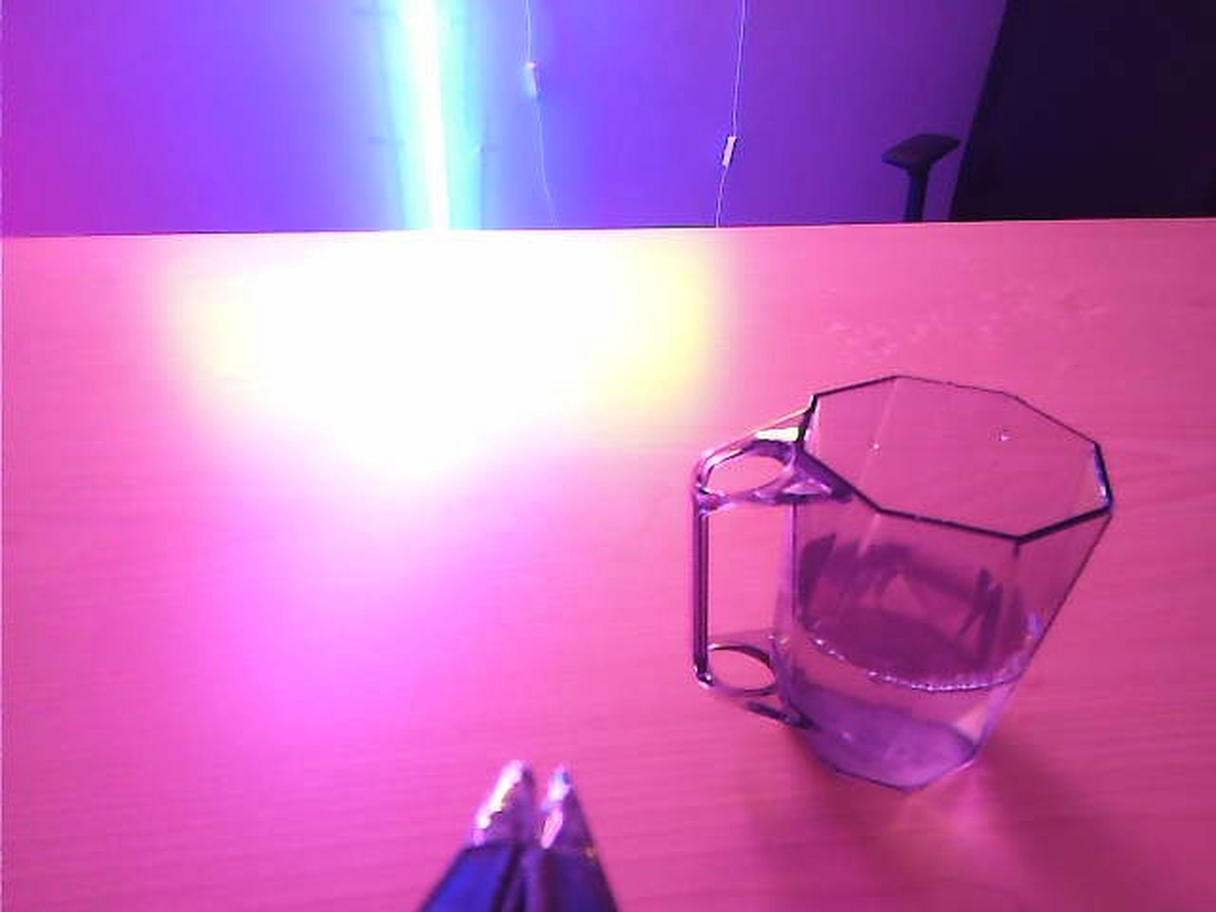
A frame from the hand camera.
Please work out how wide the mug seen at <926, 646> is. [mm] 99mm
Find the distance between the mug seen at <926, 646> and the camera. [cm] 22.2cm
